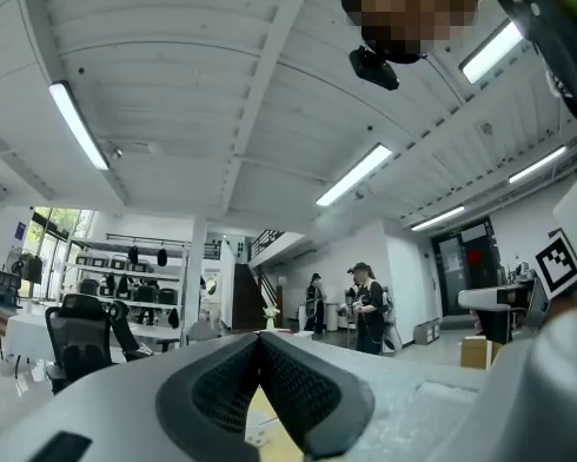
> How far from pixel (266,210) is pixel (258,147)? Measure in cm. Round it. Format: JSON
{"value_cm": 160}
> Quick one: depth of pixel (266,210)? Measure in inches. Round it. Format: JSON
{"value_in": 140}
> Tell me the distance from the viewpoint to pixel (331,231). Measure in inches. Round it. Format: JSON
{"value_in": 170}
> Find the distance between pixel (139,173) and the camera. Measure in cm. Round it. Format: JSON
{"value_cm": 213}
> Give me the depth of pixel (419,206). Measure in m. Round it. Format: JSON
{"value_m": 3.65}
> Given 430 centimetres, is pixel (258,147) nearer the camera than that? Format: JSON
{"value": true}
